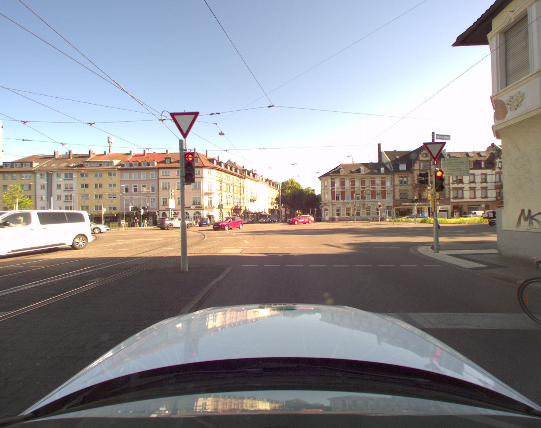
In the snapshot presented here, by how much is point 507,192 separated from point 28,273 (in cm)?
1424

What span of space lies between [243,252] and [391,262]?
5.25m

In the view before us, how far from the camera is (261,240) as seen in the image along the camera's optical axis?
1353 centimetres

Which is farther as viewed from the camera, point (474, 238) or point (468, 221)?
point (468, 221)

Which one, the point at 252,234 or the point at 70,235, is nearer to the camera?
the point at 70,235

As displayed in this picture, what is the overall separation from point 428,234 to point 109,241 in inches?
862

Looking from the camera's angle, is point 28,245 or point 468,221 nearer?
point 28,245

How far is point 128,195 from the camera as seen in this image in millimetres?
59136

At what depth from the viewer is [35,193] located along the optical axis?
196 ft

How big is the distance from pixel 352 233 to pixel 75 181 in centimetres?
6955

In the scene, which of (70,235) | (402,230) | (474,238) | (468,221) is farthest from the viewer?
(468,221)

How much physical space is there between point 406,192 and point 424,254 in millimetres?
55792

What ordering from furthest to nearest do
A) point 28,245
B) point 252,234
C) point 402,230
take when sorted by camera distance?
point 402,230 → point 252,234 → point 28,245

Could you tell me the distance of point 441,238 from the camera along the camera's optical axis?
539 inches

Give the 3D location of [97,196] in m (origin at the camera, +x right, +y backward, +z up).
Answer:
(-43.27, -59.30, 4.44)

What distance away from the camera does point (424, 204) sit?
54.9 meters

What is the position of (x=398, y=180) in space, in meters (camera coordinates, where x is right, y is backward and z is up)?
(31.36, -56.69, 8.15)

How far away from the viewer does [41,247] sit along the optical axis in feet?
32.4

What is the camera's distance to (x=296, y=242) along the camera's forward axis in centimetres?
1249

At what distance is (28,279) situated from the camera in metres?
5.77

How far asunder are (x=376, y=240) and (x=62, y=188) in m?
74.5

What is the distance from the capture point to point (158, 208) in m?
58.7

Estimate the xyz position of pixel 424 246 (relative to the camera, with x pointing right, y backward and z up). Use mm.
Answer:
(6868, -10296, -1443)
